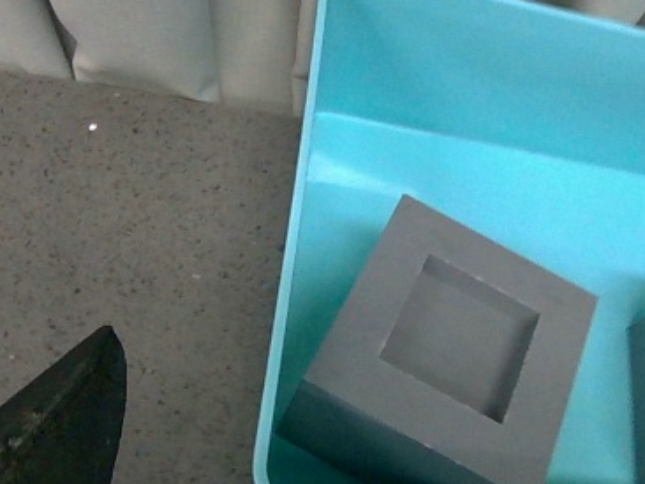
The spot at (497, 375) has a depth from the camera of 26.3 cm.
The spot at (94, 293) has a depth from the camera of 33.2 cm.
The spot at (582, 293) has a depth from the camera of 28.1 cm.
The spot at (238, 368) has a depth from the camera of 32.6 cm.
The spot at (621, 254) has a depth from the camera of 39.8 cm.
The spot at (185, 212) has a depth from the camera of 36.2 cm.
